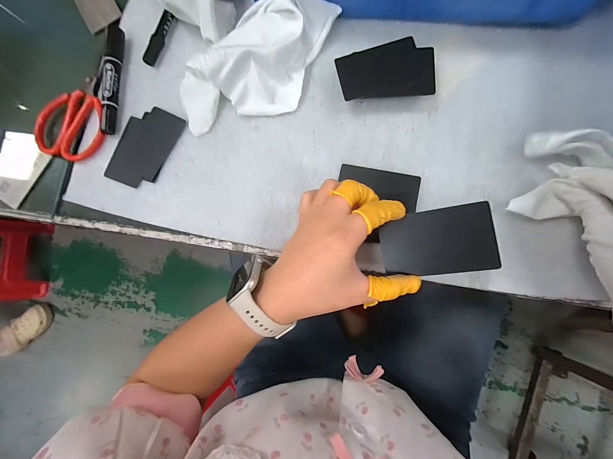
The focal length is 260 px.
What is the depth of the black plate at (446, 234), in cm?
21.7
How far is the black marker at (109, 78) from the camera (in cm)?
33.1
